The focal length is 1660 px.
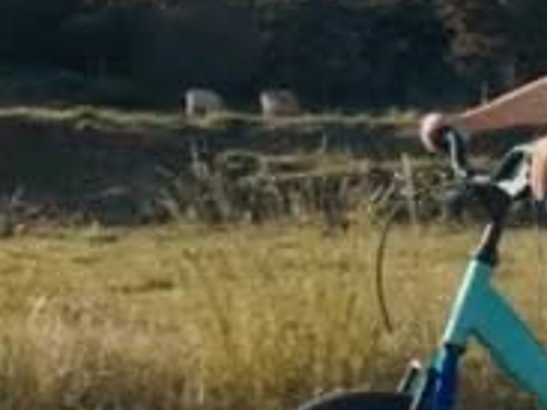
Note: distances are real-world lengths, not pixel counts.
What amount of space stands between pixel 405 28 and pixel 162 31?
10.6 meters

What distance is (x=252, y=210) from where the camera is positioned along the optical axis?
712 cm

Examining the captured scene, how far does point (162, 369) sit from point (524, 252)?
7.94 ft

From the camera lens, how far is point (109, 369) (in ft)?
17.8

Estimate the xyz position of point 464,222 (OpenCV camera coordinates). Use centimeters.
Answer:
(106, 10, 916)

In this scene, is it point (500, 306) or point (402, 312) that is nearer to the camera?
point (500, 306)

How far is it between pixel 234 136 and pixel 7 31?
136ft

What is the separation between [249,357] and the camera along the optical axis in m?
5.45

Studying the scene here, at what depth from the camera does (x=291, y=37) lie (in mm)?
67104

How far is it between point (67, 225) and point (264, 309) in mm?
4455

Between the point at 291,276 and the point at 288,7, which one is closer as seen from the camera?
the point at 291,276

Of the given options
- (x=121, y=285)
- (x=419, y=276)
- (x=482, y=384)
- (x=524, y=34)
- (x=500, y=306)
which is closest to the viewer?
(x=500, y=306)

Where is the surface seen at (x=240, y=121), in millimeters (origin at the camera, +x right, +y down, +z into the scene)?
(-735, -1876, 37229)

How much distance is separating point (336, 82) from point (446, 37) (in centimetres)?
536

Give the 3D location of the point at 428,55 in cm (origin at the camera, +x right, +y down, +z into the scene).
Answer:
(661, -635, 7045)

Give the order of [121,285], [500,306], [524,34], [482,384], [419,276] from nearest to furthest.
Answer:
[500,306], [482,384], [419,276], [121,285], [524,34]

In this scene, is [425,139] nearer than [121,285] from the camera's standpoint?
Yes

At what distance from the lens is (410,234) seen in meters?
7.02

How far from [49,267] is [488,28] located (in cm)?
4863

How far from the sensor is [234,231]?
6.78 m

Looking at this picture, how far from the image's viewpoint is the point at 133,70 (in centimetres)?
6889

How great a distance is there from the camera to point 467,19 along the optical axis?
196 ft

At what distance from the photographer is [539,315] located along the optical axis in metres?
6.22
